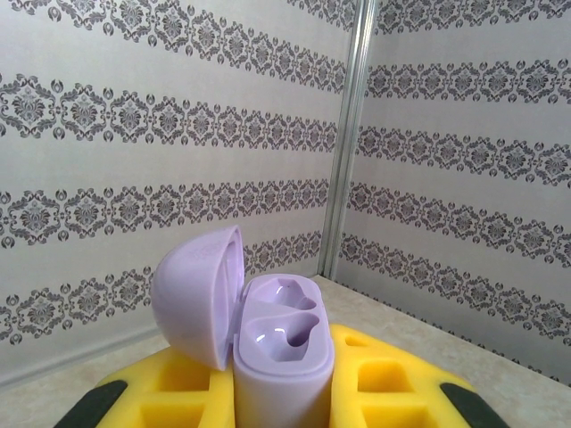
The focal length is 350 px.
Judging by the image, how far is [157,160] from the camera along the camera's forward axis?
0.537 m

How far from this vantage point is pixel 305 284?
0.098 metres

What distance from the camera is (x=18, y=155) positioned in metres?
0.410

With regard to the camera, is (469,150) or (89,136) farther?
(469,150)

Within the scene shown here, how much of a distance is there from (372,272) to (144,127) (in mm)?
607

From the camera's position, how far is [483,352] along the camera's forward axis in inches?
24.40

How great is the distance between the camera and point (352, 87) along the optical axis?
0.817 meters

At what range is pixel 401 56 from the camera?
0.749 m

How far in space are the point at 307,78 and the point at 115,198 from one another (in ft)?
1.489

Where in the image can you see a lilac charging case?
[281,357]

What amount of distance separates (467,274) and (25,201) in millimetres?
759

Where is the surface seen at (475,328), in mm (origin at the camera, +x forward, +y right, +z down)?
(705, 396, 226)

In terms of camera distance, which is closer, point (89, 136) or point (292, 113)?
point (89, 136)

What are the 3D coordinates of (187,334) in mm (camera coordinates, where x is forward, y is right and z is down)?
(65, -17, 22)

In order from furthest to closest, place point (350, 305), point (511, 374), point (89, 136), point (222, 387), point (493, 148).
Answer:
point (350, 305)
point (493, 148)
point (511, 374)
point (89, 136)
point (222, 387)

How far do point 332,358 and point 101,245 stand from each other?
513mm

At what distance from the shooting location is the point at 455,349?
24.39 inches

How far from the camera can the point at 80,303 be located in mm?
503
